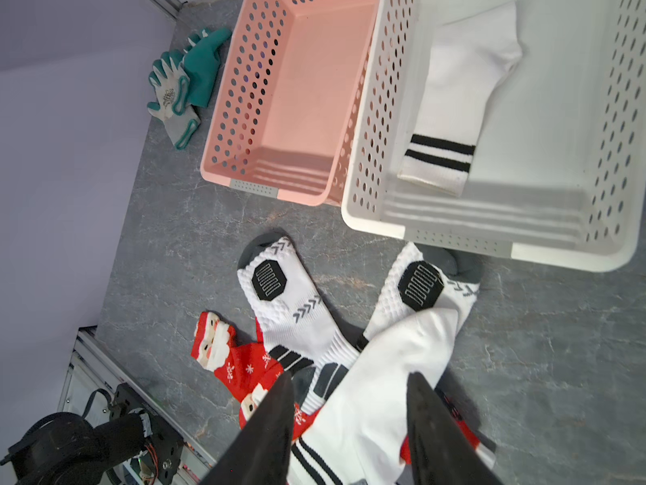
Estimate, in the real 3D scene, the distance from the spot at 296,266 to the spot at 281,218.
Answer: ~3.0 in.
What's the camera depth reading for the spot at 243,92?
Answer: ~15.6 in.
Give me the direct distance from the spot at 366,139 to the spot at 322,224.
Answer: ~5.1 in.
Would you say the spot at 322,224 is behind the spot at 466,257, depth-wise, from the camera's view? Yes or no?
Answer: Yes.
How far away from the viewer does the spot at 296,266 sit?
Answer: ~14.6 in.
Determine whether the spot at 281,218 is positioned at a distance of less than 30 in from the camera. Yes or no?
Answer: Yes.
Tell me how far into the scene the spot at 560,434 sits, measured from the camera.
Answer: ~8.6 in.
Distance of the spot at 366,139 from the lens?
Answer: ~10.6 in.
